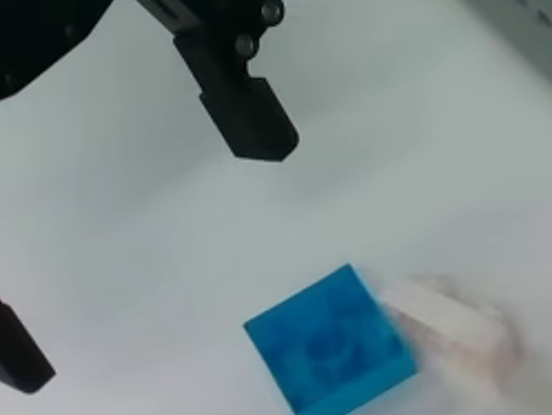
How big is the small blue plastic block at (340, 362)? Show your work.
Real span: about 3.2 cm
Edges: (301, 293), (364, 403)
Span in pixels = sqrt((364 - 301)^2 + (403 - 293)^2) = 127 px
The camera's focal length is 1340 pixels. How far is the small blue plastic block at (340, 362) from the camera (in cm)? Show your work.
Distance from the camera = focal length * real span / span in pixels = 1340 * 3.2 / 127 = 33.8 cm
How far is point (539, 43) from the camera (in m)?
0.357
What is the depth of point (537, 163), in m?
0.356
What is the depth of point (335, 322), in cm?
32.8
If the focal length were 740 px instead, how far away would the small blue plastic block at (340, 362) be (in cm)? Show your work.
Distance from the camera = focal length * real span / span in pixels = 740 * 3.2 / 127 = 18.6 cm
